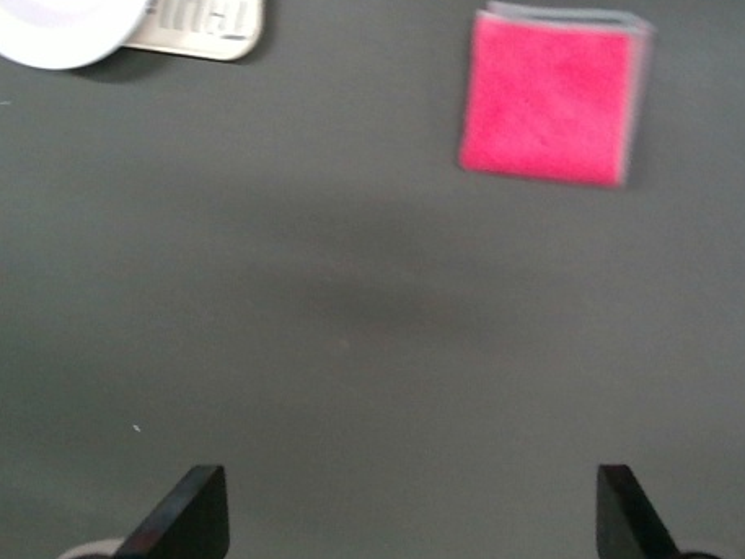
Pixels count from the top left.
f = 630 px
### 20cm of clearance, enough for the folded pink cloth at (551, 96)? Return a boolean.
True

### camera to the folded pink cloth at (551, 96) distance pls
45.7cm

